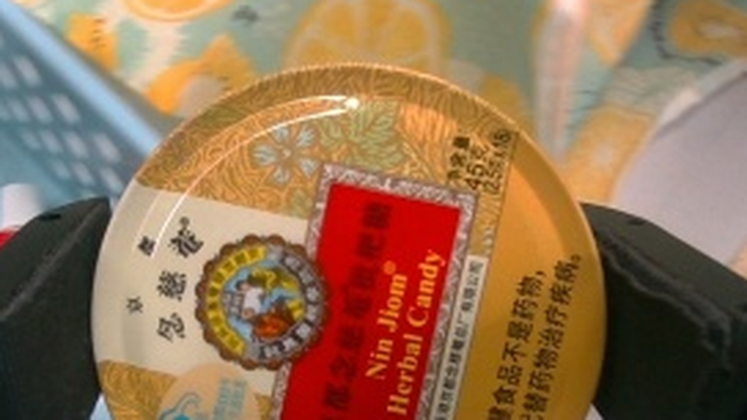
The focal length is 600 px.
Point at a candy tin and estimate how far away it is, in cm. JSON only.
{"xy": [347, 311], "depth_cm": 7.4}
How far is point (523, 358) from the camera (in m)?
0.073
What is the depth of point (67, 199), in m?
0.211
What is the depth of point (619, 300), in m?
0.074
